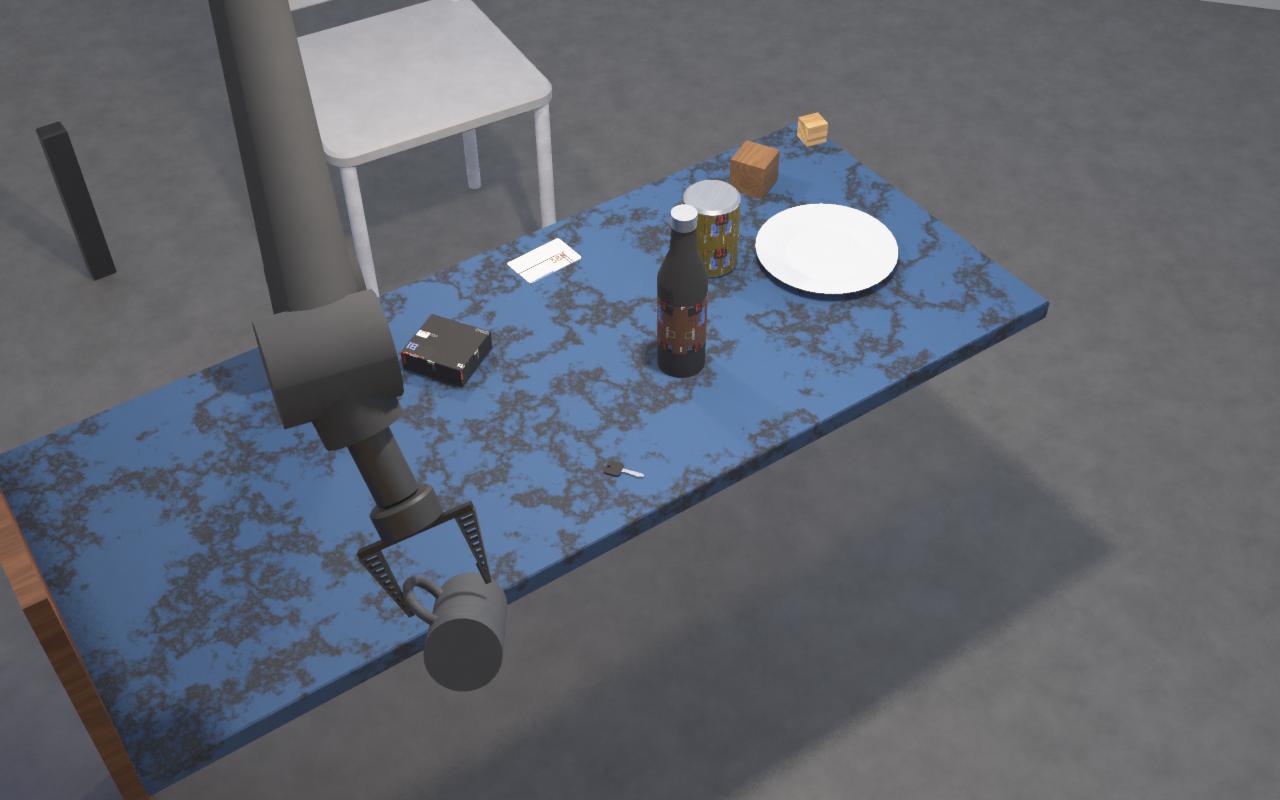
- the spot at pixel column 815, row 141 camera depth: 6.7ft.
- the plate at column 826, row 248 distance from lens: 6.2ft.
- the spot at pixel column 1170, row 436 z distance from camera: 8.4ft.
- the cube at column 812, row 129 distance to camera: 6.7ft.
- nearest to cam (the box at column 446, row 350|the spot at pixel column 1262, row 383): The box at column 446, row 350.
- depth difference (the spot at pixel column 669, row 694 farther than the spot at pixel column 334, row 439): 3.3ft.
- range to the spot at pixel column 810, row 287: 5.9ft.
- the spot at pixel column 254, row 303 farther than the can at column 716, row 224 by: 3.5ft.
